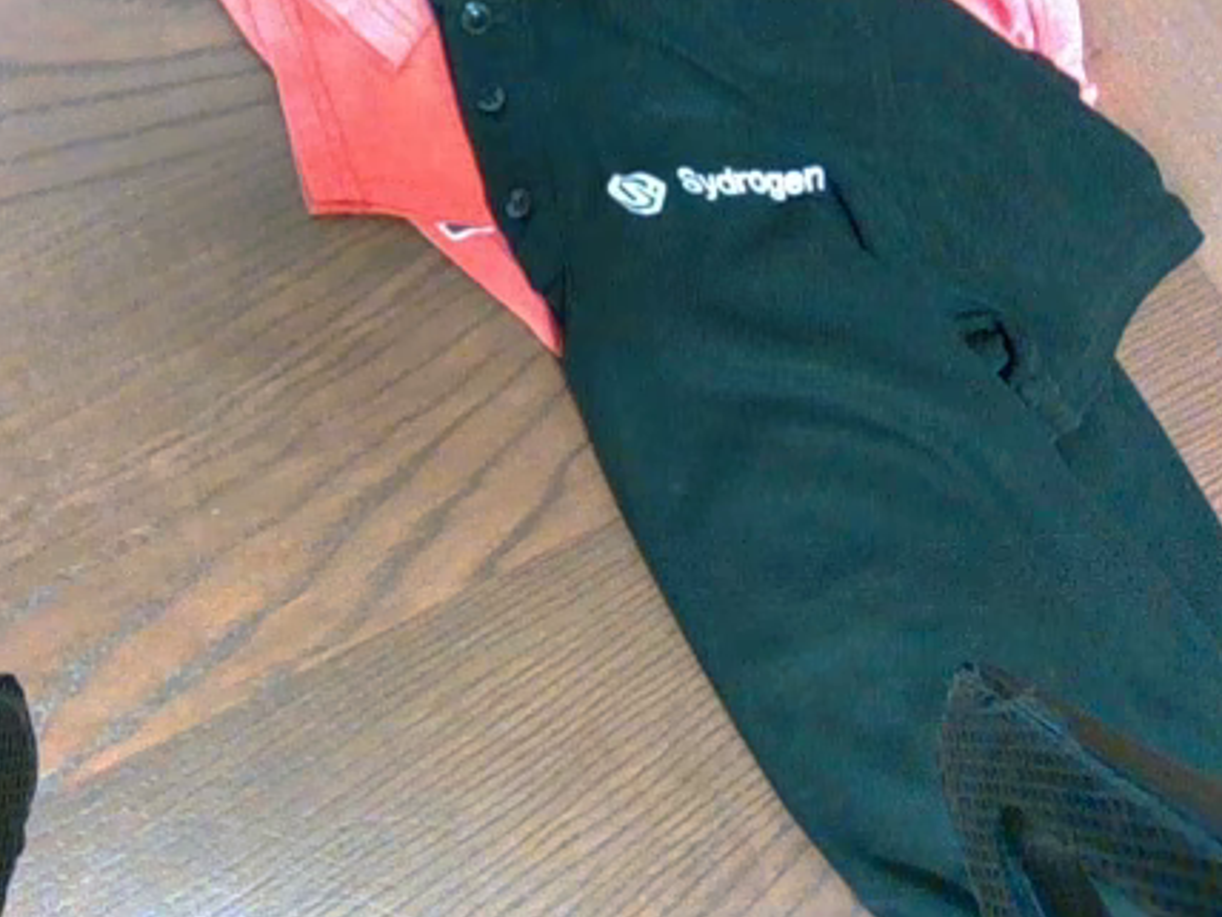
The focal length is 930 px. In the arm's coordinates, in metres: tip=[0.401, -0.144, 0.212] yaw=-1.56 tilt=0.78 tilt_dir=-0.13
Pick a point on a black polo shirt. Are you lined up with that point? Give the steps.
Black polo shirt: pixel (843, 232)
Spot straight below the gripper: (381, 743)
Gap right in the picture ≈ 0.168 m
Gap up in the picture ≈ 0.187 m
Picture right, in the arm's axes = (cos(yaw), sin(yaw)) = (cos(-1.56), sin(-1.56)) = (0.011, -1.000)
Picture up, in the arm's axes = (-sin(yaw), cos(yaw)) = (1.000, 0.011)
Move = gap right * picture right + gap up * picture up = 0.168 * (0.011, -1.000) + 0.187 * (1.000, 0.011) = (0.189, -0.166) m
Goal = tip + move = (0.401, -0.144) + (0.189, -0.166) = (0.590, -0.310) m
Length of the move = sqrt(0.189^2 + (-0.166)^2) = 0.252 m
Lined up (within 0.02 m)? 0.252 >= 0.02, so no
